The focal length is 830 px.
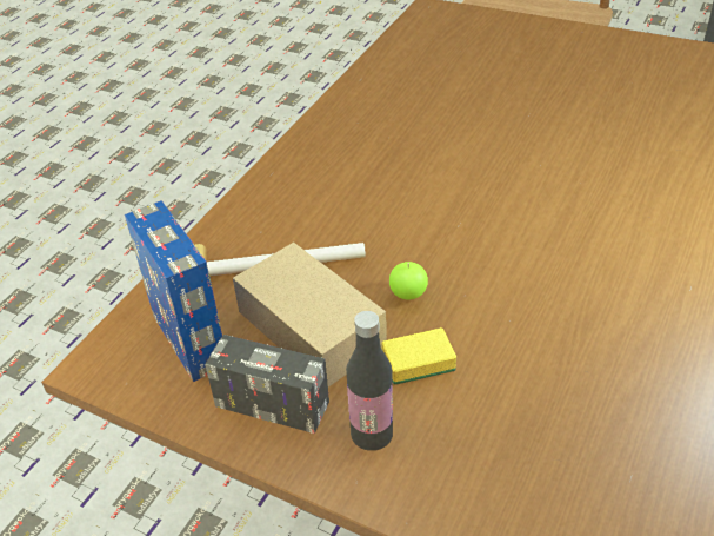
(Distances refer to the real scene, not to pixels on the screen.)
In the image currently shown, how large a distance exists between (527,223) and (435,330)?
34.3 centimetres

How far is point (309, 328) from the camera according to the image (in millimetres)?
1230

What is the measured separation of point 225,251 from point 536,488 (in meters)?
0.684

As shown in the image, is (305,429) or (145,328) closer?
(305,429)

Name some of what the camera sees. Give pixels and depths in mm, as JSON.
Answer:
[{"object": "bottle", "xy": [369, 386], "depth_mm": 1067}, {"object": "sponge", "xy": [420, 356], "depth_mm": 1242}, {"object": "box", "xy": [175, 285], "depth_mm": 1132}]

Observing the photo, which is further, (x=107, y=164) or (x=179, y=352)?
(x=107, y=164)

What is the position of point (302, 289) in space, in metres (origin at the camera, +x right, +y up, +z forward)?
(-0.084, -0.033, 1.292)

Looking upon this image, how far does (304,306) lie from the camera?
126.3 cm

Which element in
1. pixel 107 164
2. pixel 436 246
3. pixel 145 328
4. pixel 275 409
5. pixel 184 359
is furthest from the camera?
pixel 107 164

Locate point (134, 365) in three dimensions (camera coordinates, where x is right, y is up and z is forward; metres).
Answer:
(-0.349, -0.154, 1.291)

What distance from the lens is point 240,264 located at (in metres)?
1.425

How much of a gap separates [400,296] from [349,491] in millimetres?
359

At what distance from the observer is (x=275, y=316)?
1255mm

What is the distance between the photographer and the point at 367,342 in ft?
3.389

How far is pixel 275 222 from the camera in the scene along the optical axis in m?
1.542

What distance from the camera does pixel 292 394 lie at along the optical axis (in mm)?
1137

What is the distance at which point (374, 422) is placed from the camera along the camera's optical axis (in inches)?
43.99

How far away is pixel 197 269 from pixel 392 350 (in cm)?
32.1
